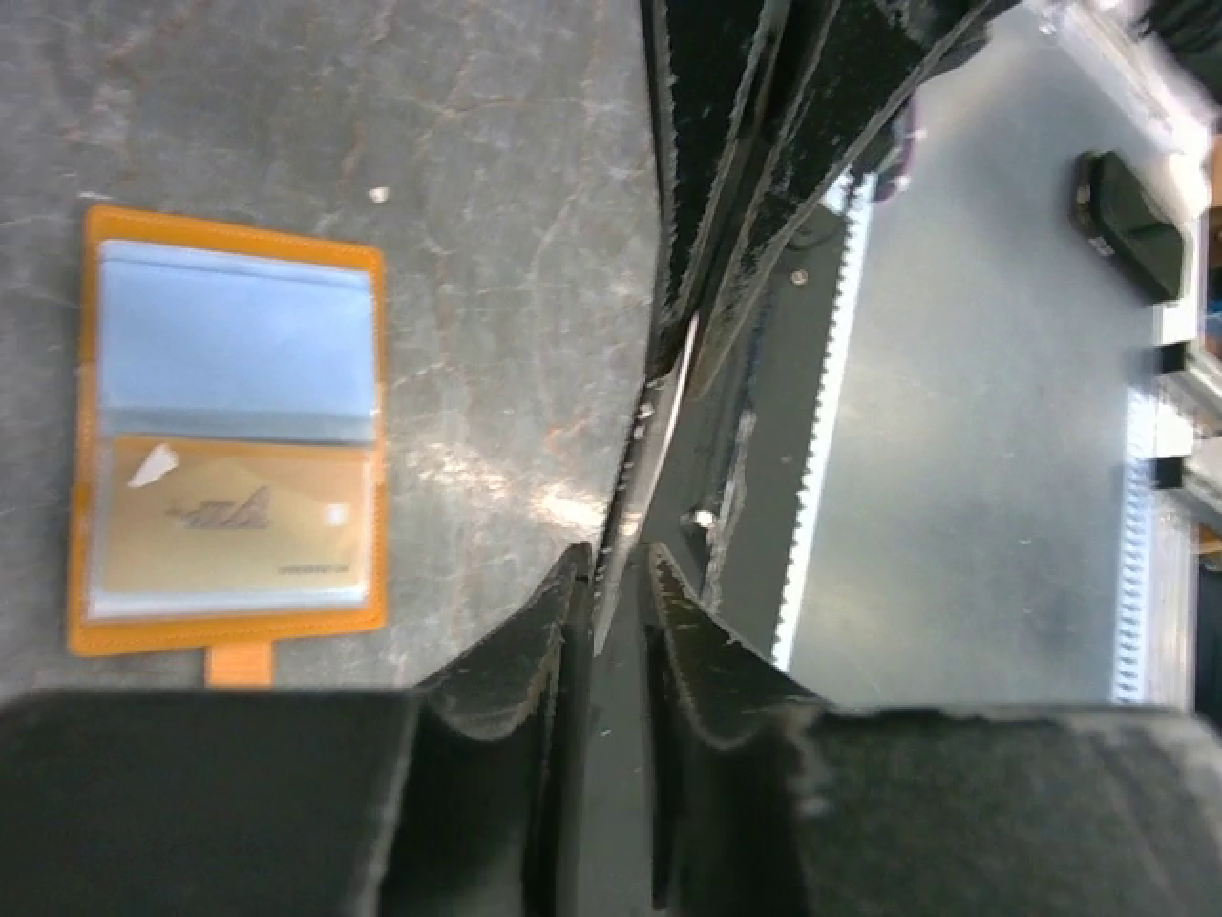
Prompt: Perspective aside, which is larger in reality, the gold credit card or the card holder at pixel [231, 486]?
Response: the card holder

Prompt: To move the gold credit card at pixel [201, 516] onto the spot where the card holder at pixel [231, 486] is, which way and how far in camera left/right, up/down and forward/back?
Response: right: 0.8 centimeters, then up: 1.1 centimeters, then forward: 0.6 centimeters

